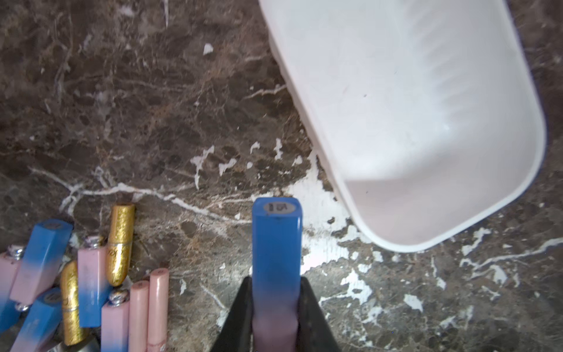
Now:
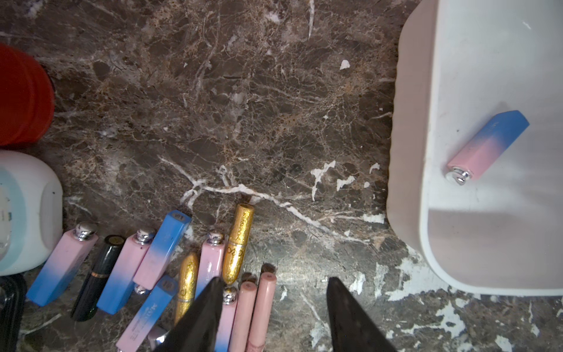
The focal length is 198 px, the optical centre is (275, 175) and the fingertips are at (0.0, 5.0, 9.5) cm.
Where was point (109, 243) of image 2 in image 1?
out of view
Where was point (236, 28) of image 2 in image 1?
[89, 27]
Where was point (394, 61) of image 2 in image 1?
[257, 38]
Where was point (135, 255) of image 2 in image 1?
[8, 272]
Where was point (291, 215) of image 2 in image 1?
[177, 206]
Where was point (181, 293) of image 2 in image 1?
[63, 303]
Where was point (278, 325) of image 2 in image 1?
[182, 320]
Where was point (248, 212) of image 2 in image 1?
[126, 209]
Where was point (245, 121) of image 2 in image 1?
[114, 119]
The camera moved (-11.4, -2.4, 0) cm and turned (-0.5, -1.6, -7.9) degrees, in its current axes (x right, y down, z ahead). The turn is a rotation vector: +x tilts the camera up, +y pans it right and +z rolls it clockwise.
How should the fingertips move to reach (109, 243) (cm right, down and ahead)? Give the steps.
Same point in image 1: out of view, so can't triangulate
Estimated depth ≈ 18.5 cm
Right of the camera ≈ -15.6 cm
Down from the camera ≈ 5.9 cm
Offset = (right, down, depth) - fingertips = (-15.6, 5.9, 18.5) - (0.0, 5.0, 9.5) = (-15.6, 0.9, 9.0) cm
Between the fingers? no
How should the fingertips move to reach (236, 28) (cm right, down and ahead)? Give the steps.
Same point in image 1: (89, 27)
Lens distortion: small
With the camera's turn undone = (89, 27) rotated by (0.5, 1.6, 7.9) degrees = (119, 4)
Disparity in x = 119 - 236 = -117 px
Pixels from centre = 119 - 275 = -156 px
Depth = (focal length × move right - pixels from centre × move ahead) / disparity = (198 × (-11.4) - (-156) × 0) / (-117) = (-2257.2 - 0) / (-117) = -2257.2 / (-117) = 19.3 cm
Right of the camera ≈ -3.8 cm
Down from the camera ≈ -13.5 cm
Offset = (right, down, depth) - fingertips = (-3.8, -13.5, 19.3) - (0.0, 5.0, 9.5) = (-3.8, -18.5, 9.8) cm
Between the fingers? no
